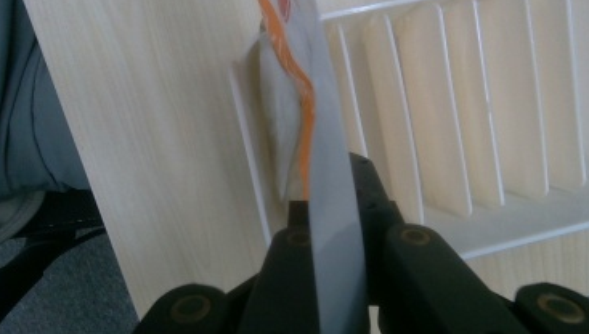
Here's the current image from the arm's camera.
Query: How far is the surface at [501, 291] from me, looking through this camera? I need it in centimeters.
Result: 29.3 centimeters
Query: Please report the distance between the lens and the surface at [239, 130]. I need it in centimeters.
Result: 25.0 centimeters
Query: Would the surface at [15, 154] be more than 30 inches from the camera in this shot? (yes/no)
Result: no
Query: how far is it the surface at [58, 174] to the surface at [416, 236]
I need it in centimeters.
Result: 36.7 centimeters
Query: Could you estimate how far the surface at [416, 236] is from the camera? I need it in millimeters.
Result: 74 millimeters
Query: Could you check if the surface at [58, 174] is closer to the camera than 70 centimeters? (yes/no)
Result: yes
